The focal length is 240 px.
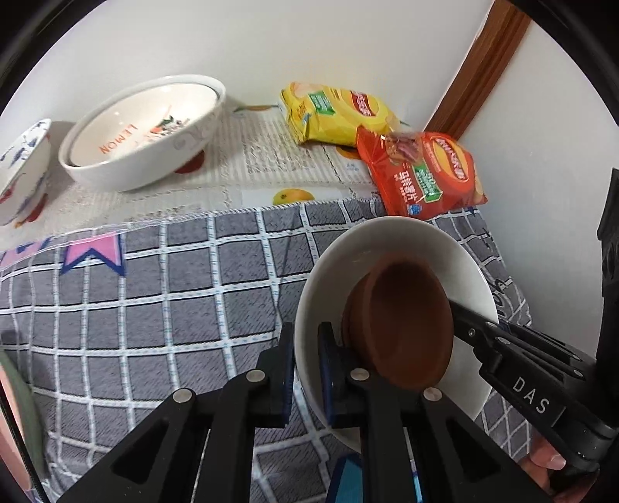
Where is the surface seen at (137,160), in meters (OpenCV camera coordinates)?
(-0.132, -0.085, 0.138)

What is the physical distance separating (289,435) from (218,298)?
110mm

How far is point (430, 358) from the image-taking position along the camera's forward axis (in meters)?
0.112

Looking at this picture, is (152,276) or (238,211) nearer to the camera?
(152,276)

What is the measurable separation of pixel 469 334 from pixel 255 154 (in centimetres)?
25.9

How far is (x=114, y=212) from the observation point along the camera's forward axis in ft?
0.559

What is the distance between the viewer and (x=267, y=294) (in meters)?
0.175

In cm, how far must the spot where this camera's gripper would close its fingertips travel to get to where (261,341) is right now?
4.6

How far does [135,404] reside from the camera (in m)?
0.117

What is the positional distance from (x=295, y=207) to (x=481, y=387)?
19.8 cm

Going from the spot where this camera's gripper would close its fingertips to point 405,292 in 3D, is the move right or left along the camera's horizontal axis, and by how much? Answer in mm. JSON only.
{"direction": "right", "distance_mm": 55}

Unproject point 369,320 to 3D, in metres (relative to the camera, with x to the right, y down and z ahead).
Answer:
(0.026, 0.021, 0.094)

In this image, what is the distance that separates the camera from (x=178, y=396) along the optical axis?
62 mm

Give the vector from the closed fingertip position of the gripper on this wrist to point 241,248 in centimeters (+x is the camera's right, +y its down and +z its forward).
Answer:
(-5.1, -5.1, 5.2)

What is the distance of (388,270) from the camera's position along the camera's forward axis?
0.112 meters

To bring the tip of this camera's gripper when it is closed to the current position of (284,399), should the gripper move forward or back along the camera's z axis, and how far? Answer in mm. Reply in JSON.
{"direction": "back", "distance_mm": 62}

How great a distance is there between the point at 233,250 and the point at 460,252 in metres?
0.162

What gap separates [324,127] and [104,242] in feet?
0.837

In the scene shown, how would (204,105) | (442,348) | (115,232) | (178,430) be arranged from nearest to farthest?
1. (178,430)
2. (442,348)
3. (115,232)
4. (204,105)

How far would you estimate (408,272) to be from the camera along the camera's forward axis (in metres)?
0.120

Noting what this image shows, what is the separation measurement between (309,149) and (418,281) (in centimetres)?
21.7

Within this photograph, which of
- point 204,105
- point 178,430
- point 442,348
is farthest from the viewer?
point 204,105

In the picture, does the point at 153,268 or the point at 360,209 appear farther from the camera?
the point at 360,209

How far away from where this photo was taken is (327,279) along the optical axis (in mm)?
109

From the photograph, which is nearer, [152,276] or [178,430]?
[178,430]

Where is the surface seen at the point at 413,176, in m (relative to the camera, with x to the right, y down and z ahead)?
(0.105, -0.090, 0.202)

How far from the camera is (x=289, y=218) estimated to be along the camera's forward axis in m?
0.202
